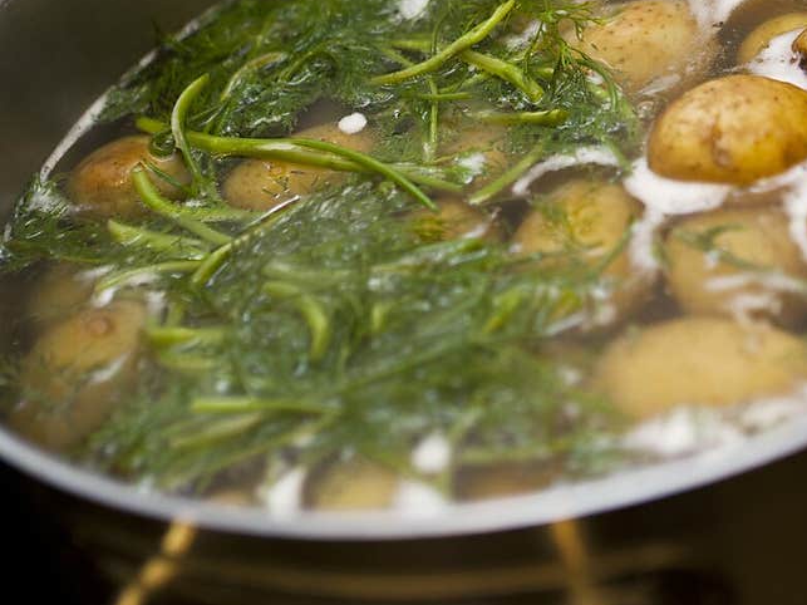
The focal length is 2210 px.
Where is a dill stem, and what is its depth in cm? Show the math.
Pixel: (447, 49)
Edges: (372, 85), (517, 3)
Apparent span = √((517 - 372)² + (85 - 3)²) = 167 px
Real span ≈ 5.2 cm
Depth = focal length × real span / apparent span = 2210 × 5.2 / 167 = 68.8 cm
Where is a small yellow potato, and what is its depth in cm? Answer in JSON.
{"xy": [698, 364], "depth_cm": 56.2}
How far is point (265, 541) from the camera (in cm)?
47.0
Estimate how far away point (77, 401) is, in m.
0.605
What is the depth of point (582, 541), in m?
0.466
